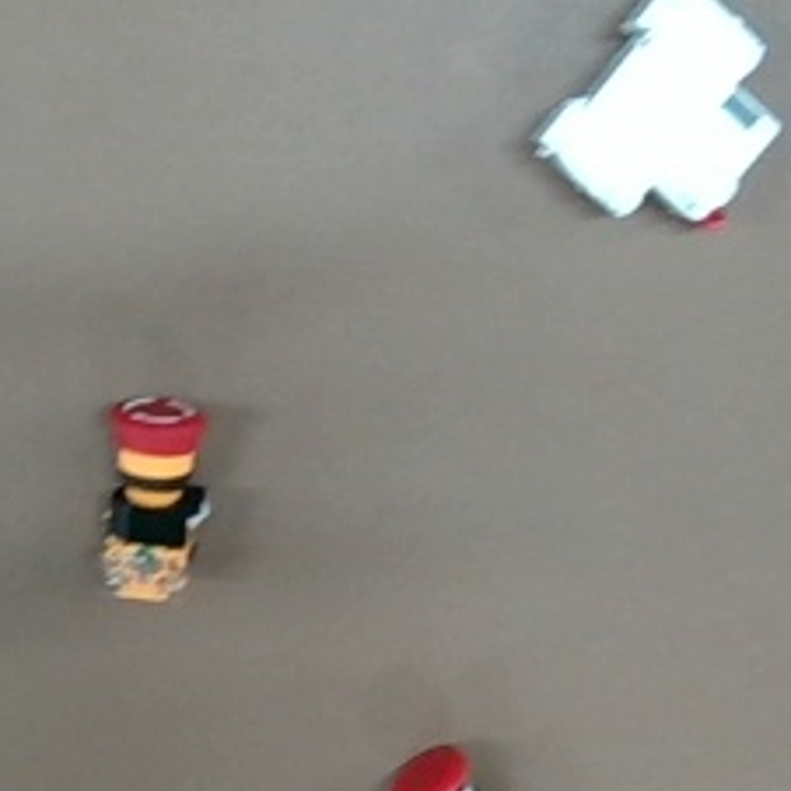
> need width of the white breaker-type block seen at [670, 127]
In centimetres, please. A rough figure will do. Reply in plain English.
Edge to edge, the white breaker-type block seen at [670, 127] spans 8 cm.
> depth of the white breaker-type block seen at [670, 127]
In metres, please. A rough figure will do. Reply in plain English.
The distance from the camera to the white breaker-type block seen at [670, 127] is 0.49 m.
